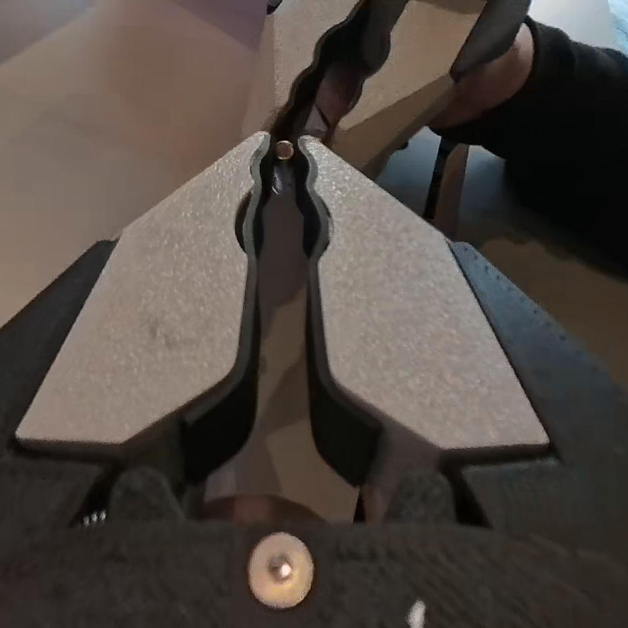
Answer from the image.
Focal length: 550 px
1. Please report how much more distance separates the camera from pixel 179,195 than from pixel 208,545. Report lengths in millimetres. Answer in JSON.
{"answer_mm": 46}
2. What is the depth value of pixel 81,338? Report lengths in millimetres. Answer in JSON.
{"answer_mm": 78}
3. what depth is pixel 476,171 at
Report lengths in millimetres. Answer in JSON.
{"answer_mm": 349}
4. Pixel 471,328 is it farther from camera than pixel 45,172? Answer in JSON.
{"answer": false}
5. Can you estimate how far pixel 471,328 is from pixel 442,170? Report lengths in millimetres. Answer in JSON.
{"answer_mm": 280}
